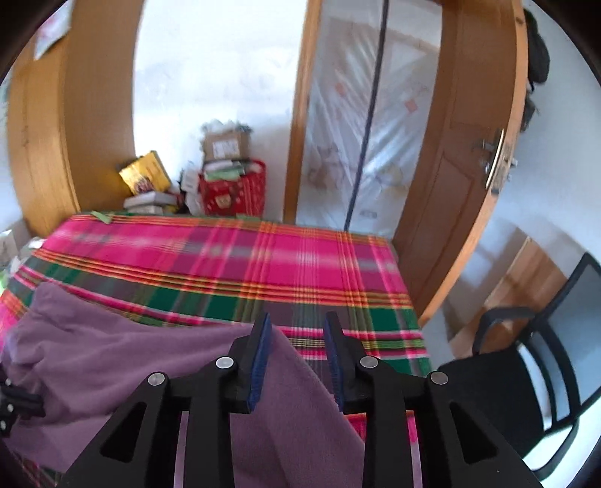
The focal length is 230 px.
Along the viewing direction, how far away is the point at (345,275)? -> 32.3 centimeters.
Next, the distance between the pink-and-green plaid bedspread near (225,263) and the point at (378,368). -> 27.8 centimeters.
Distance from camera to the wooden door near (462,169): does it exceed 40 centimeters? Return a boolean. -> True
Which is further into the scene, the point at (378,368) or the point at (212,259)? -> The point at (212,259).
